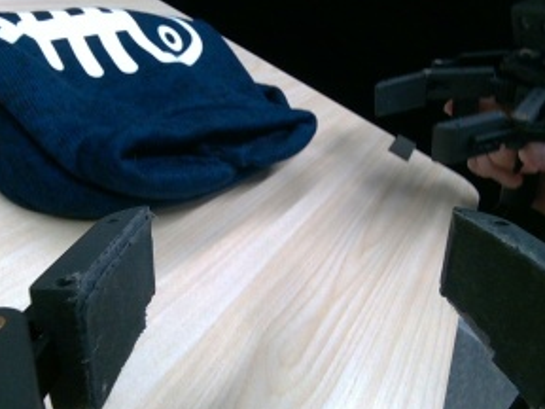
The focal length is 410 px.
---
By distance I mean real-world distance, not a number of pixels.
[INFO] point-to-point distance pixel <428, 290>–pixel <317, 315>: 9 centimetres.
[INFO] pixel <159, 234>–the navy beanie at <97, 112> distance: 7 centimetres.
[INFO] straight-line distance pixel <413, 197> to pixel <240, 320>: 21 centimetres.
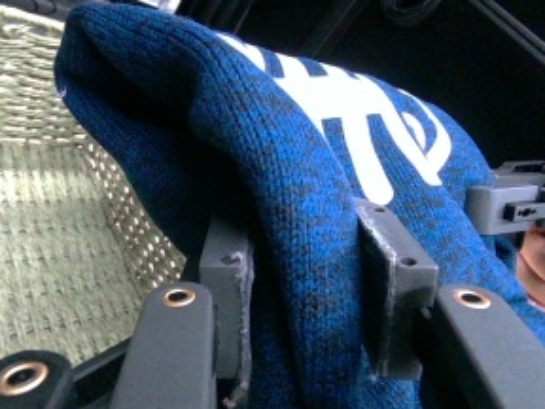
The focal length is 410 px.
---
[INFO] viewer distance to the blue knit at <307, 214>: 8 centimetres.
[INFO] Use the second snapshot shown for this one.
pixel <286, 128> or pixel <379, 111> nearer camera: Pixel <286, 128>.
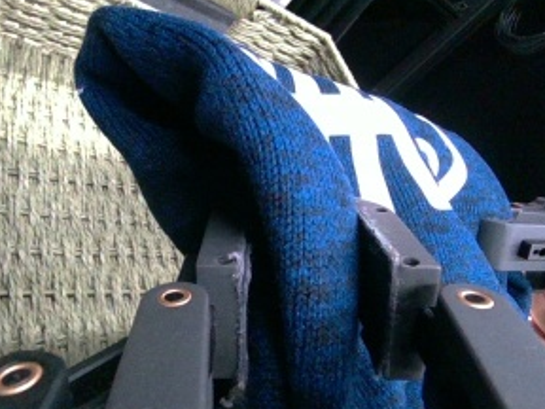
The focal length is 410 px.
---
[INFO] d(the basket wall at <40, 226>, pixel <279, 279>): 20 centimetres.
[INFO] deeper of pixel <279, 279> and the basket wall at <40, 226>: The basket wall at <40, 226>.
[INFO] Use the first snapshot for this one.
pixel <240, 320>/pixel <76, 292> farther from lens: Pixel <240, 320>.
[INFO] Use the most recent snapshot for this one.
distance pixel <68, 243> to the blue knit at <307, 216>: 20 centimetres.
